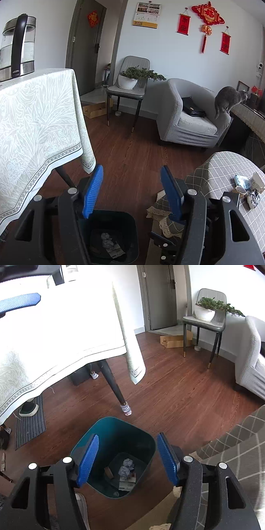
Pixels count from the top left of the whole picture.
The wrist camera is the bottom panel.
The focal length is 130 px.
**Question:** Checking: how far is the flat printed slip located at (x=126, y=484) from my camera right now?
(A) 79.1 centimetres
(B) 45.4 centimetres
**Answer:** B

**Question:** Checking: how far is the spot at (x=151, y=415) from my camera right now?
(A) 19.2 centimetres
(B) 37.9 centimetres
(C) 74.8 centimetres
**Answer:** C

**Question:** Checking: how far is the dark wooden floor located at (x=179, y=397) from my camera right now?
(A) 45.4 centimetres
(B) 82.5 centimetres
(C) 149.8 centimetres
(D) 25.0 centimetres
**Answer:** B

